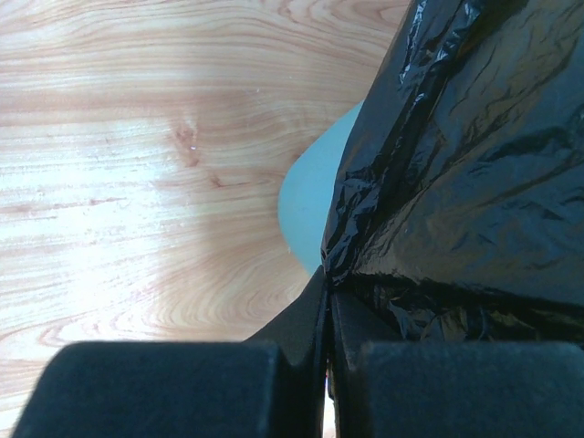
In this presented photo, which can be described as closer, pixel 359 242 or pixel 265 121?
pixel 359 242

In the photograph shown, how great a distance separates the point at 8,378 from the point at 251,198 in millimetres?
187

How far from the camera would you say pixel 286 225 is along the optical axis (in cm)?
28.9

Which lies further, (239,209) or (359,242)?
(239,209)

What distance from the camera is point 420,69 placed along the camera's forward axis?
9.5 centimetres

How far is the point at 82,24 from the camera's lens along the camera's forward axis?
24.5cm

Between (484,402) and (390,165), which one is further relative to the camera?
(390,165)

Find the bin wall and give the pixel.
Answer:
[311, 205]

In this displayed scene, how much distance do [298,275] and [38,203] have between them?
0.173 metres

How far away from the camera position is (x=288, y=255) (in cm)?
29.6

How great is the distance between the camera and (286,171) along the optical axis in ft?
0.945

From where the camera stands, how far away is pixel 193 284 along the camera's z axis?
0.924 feet

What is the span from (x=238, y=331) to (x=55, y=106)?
187 millimetres

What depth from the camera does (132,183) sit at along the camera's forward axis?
0.263m

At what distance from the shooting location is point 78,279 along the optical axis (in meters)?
0.262

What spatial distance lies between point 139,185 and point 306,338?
0.215 metres

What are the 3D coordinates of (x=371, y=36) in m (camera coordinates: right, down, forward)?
(0.060, -0.137, 0.291)

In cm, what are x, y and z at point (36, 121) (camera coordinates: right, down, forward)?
(-15.0, -5.7, 24.6)

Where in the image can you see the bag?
(411, 182)
